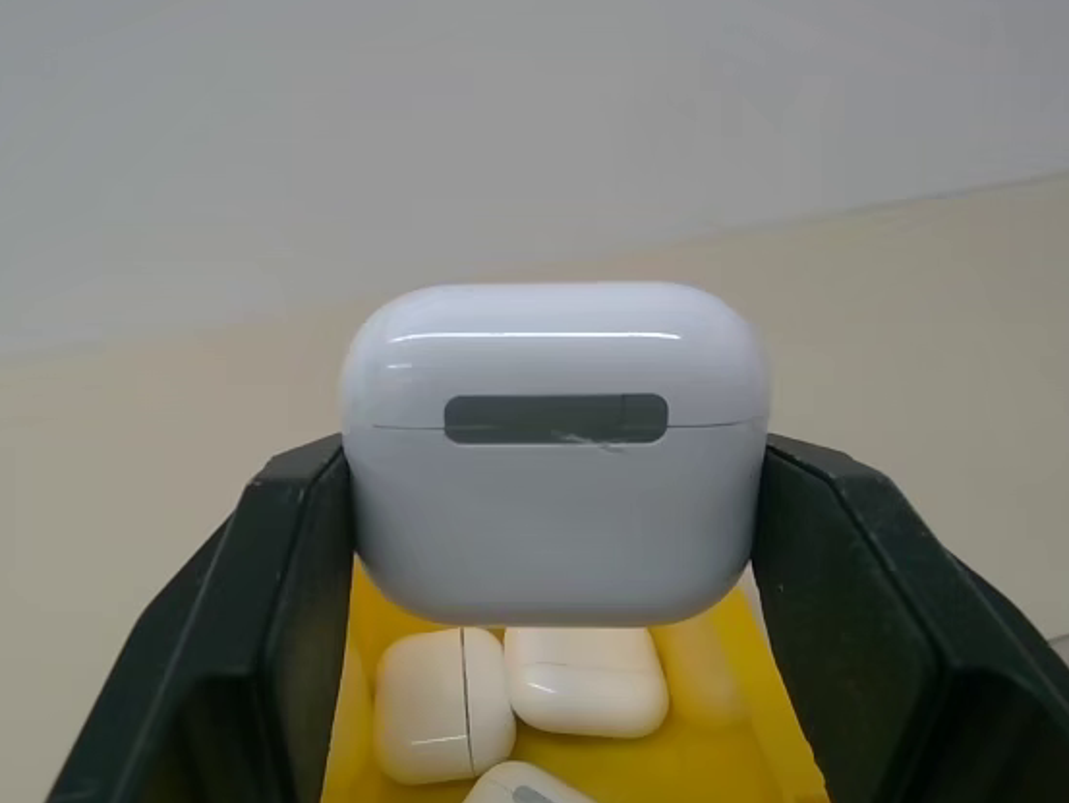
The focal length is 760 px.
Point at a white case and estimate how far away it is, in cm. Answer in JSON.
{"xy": [557, 440], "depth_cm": 8.3}
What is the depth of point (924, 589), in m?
0.062
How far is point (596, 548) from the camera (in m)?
0.086
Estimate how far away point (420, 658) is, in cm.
23.7
